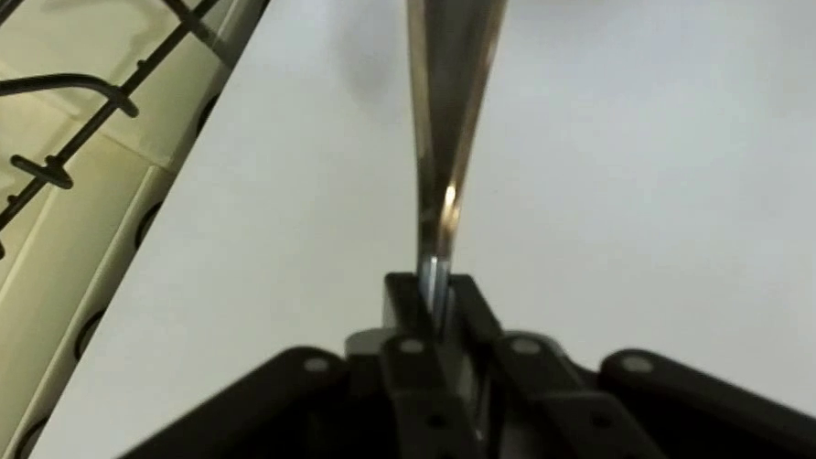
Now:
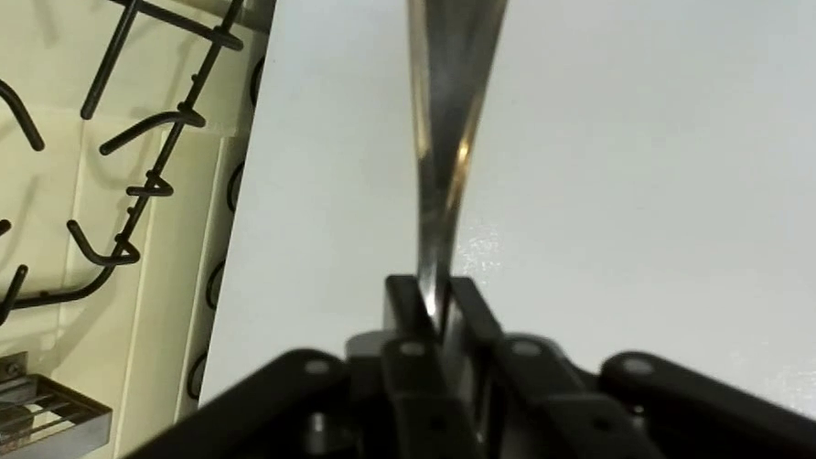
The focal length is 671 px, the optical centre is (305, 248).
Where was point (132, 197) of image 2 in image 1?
[20, 182]
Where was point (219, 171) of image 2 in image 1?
[134, 205]
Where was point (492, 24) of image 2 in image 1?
moved
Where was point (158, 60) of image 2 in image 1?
[104, 41]
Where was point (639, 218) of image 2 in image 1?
hidden
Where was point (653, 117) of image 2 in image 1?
[647, 244]
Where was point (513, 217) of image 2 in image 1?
hidden
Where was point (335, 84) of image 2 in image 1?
[296, 132]
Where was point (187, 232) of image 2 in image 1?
[76, 259]
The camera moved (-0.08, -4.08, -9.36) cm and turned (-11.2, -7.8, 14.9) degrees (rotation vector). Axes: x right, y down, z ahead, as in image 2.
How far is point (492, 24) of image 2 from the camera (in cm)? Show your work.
Match in image 1: it moved, so can't triangulate
Estimated depth ≈ 12.8 cm
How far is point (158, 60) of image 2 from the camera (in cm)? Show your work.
Match in image 1: (104, 41)
Lens distortion: small
Corrected for the turn = (104, 41) rotated by (11.2, 7.8, -14.9) degrees = (123, -50)
Shift in y = -50 − 60 = -110 px
Pixels from centre = -50 − 248 = -298 px
Depth = (focal length × move down − pixels from centre × move ahead) ÷ shift = (671 × (-4.08) − (-298) × (-9.36)) ÷ (-110) = (-2737.68 − 2789.28) ÷ (-110) = -5526.96 ÷ (-110) = 50.2 cm
